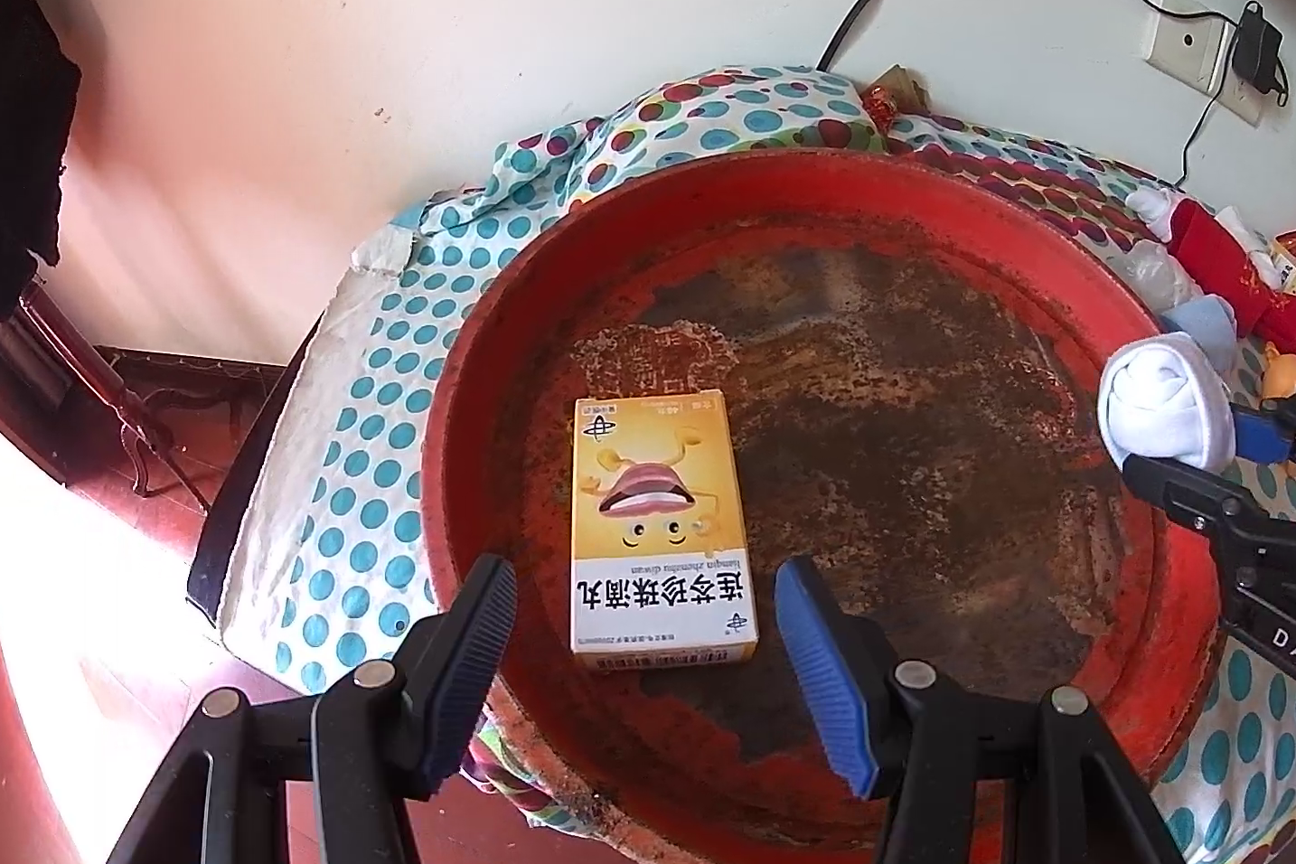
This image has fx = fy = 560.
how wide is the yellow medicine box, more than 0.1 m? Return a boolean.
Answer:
false
